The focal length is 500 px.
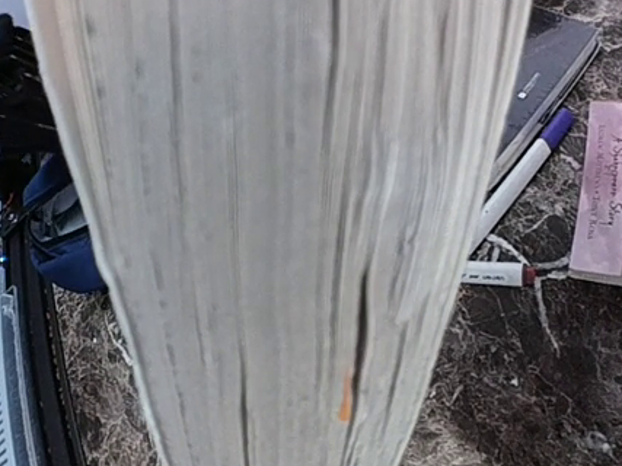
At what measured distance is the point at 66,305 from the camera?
0.441m

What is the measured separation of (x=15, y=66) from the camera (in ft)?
0.660

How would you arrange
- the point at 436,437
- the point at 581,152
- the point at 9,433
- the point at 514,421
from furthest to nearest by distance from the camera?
1. the point at 9,433
2. the point at 581,152
3. the point at 514,421
4. the point at 436,437

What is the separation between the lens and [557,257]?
0.261 m

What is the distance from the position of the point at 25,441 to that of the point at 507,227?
424 millimetres

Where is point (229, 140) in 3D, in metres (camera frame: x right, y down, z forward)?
(-0.008, -0.009, 0.045)

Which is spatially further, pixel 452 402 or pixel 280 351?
pixel 452 402

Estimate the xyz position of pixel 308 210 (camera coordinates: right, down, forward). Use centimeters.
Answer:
(0.0, -0.2, 4.9)

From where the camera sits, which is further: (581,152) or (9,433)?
(9,433)

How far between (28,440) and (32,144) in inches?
10.59

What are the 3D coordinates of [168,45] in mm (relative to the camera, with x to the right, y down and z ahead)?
(-13, -17, 41)

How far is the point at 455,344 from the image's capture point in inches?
10.49

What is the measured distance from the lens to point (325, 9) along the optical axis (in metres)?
0.041

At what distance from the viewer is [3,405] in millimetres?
409

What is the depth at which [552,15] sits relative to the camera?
1.029 ft

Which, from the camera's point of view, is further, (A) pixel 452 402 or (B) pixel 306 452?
(A) pixel 452 402

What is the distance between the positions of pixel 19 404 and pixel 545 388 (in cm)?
43.4

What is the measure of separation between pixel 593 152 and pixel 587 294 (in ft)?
0.290

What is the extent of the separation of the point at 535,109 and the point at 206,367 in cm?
29.3

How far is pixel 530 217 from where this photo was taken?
28.0 centimetres

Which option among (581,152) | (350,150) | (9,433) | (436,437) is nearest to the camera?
(350,150)

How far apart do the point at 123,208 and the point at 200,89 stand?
0.046ft

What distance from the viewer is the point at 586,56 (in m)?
0.293
